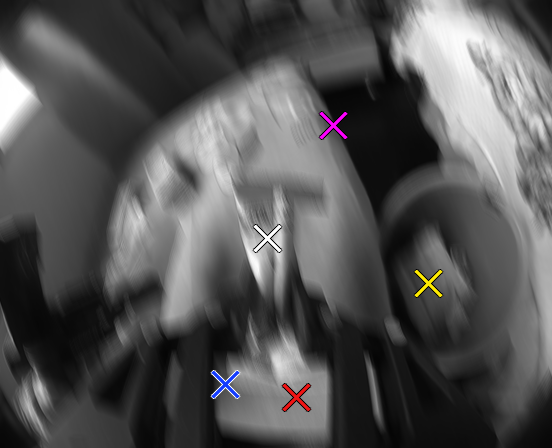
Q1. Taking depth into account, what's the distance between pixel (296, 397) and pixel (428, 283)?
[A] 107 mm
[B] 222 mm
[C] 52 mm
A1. [B] 222 mm

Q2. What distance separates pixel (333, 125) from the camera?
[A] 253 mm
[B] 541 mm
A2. [A] 253 mm

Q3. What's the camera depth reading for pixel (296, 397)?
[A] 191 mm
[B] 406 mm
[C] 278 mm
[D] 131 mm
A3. [D] 131 mm

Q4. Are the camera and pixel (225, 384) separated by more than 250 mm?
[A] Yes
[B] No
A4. [B] No

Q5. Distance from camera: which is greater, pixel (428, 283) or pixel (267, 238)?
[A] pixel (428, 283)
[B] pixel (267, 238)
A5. [A] pixel (428, 283)

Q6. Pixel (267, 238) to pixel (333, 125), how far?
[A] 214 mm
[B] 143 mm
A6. [A] 214 mm

